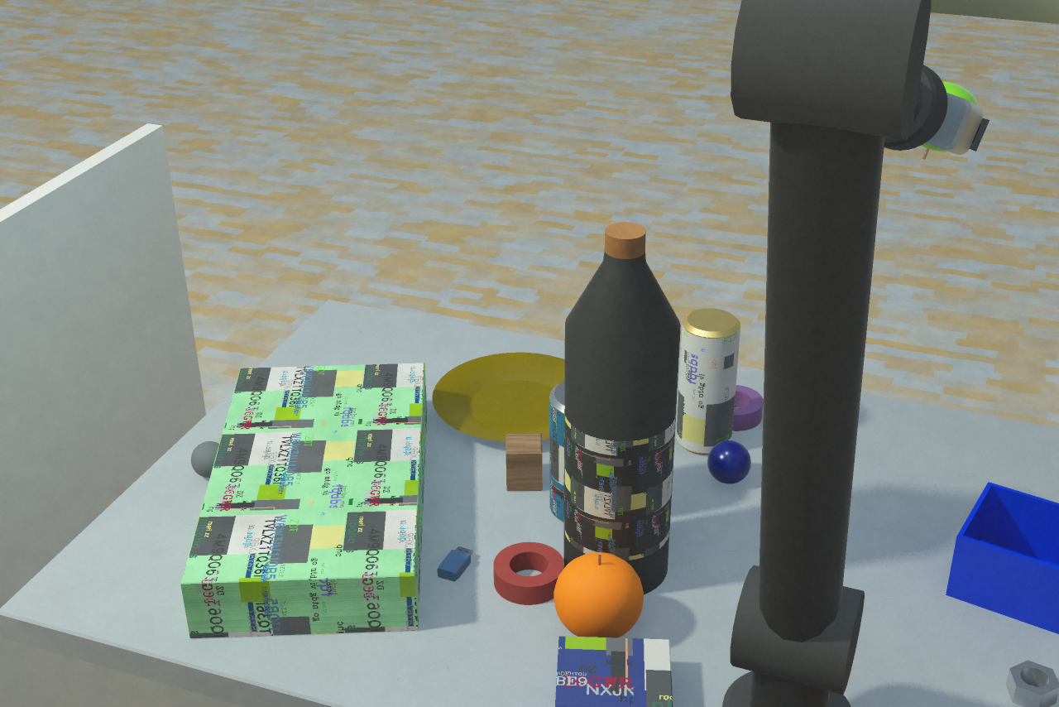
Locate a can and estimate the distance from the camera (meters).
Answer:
(707, 379), 1.251 meters

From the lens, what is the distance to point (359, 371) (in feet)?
4.352

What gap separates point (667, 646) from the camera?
102.9cm

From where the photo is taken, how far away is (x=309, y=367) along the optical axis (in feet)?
4.378

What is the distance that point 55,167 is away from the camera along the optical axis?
3.930 m

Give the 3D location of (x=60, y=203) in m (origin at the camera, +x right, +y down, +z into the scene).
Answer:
(-0.485, -0.155, 1.412)

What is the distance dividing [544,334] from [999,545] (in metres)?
1.932

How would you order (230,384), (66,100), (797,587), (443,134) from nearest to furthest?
(797,587)
(230,384)
(443,134)
(66,100)

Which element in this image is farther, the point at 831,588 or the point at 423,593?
the point at 423,593

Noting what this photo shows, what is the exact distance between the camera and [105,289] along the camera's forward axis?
4.950ft

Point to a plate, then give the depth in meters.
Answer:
(500,395), 1.386 meters

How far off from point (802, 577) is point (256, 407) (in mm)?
607

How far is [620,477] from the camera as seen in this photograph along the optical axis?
1.057 metres

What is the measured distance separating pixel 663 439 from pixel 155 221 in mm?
778

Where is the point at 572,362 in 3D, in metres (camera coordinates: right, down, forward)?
(0.033, 0.007, 1.031)

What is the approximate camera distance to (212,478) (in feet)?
3.846

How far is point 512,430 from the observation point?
1329 mm

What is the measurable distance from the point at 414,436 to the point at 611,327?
0.961 ft

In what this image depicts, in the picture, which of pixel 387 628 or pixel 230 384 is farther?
pixel 230 384
